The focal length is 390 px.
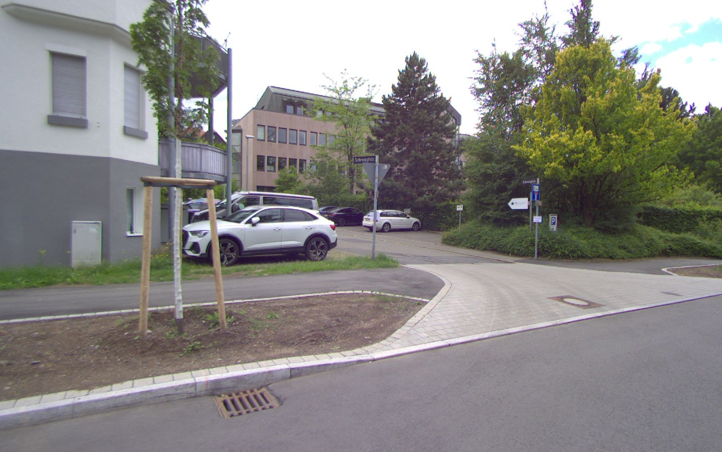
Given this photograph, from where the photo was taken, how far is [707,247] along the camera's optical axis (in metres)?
18.8

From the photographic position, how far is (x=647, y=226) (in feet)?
66.0

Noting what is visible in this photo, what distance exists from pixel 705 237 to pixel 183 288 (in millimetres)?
23836

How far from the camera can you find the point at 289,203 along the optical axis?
11388mm

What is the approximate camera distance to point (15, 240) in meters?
8.51

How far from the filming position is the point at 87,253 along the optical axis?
8.84m

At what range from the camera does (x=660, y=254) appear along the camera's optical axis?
1829 cm

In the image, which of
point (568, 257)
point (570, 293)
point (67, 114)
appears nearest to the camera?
point (570, 293)

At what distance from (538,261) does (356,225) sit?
16.6 m

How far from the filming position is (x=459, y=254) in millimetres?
14963

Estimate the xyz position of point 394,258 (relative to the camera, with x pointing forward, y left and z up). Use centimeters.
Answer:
(1169, -98, -93)

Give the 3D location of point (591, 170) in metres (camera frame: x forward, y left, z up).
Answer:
(15.96, -9.47, 2.18)

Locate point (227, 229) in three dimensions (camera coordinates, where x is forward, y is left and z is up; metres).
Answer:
(10.13, 3.41, -0.08)

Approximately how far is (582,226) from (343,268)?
40.8 feet

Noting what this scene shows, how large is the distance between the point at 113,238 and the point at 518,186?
1609cm

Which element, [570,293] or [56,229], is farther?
[56,229]

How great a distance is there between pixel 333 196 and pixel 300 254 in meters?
26.7

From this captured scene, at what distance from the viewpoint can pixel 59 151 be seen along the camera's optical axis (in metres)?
8.76

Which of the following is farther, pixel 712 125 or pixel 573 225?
pixel 712 125

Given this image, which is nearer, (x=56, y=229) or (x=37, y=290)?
(x=37, y=290)

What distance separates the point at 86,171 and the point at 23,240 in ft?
6.00

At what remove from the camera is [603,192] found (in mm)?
18277

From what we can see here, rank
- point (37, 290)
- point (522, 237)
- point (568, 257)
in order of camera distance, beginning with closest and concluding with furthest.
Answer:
point (37, 290)
point (568, 257)
point (522, 237)
